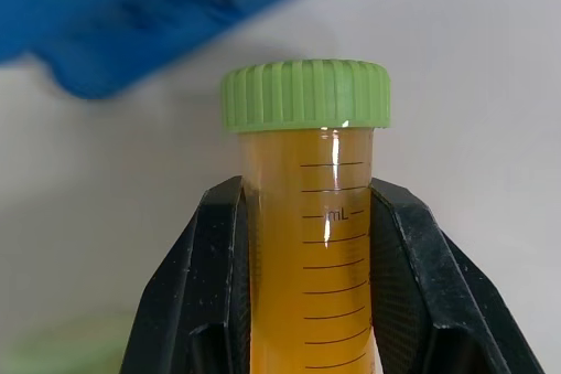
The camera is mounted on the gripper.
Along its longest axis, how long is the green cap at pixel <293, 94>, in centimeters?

around 3.2 centimeters

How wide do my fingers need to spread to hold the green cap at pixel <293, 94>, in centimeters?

1.2 centimeters, roughly.

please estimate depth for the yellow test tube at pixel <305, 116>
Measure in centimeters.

I'd say 7.8 centimeters.

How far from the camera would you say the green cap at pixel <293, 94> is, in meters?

That's 0.078 meters.

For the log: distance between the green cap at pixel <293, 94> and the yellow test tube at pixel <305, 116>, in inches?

It's about 0.2 inches.

